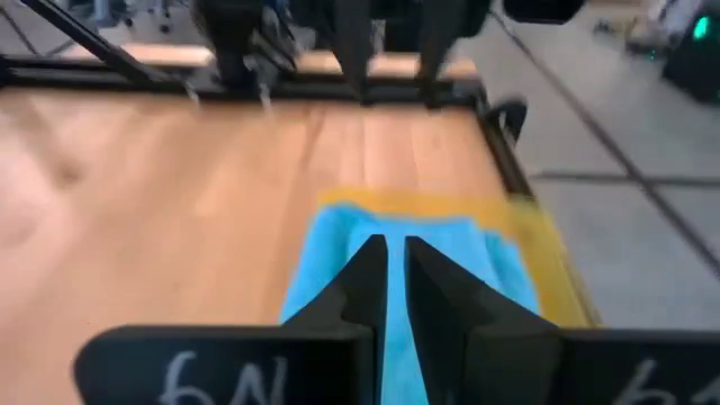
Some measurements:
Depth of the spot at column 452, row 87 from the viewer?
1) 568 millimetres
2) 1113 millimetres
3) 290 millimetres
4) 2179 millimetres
1)
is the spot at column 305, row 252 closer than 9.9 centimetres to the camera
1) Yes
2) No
2)
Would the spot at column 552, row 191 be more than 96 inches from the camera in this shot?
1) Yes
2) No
2)
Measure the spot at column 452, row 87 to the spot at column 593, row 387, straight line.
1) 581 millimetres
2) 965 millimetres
1)
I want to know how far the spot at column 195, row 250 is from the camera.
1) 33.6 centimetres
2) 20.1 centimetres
1)
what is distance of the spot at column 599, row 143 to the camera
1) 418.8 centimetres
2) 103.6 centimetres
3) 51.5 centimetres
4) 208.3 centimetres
4)
